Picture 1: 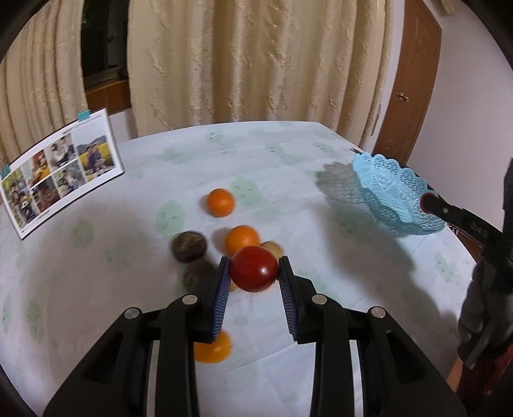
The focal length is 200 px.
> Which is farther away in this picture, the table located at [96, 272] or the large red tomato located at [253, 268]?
the table
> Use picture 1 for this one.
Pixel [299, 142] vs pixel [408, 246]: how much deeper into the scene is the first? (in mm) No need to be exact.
around 215 millimeters
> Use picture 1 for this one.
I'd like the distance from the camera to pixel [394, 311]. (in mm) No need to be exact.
around 171 millimeters
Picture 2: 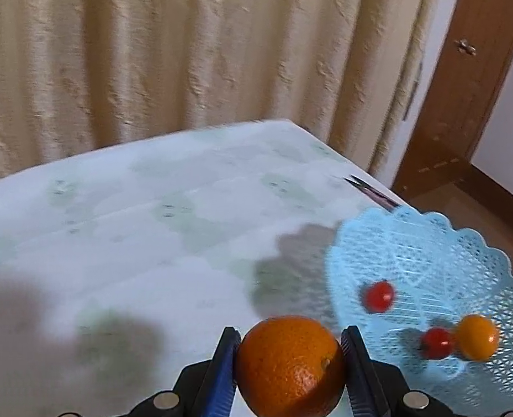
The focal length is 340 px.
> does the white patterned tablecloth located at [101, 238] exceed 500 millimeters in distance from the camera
nope
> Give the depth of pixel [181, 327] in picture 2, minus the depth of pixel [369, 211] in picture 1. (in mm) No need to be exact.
-56 millimeters
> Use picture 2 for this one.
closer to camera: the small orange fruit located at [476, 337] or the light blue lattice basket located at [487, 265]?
the small orange fruit
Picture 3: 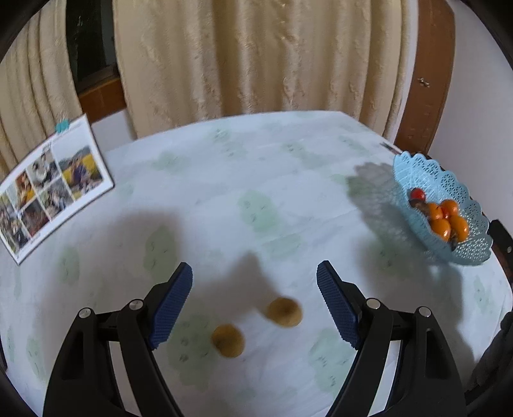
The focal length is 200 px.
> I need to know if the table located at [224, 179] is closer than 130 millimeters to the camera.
nope
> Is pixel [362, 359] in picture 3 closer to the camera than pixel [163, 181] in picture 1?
yep
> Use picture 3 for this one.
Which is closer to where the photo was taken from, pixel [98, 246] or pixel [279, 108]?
pixel [98, 246]
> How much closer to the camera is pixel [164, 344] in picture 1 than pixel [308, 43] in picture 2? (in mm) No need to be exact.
681 millimeters
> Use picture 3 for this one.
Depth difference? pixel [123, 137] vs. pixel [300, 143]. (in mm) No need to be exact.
around 203 millimeters
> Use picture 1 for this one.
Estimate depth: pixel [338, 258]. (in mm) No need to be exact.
around 228 millimeters
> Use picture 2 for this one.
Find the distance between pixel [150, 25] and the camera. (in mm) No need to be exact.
around 576 millimeters
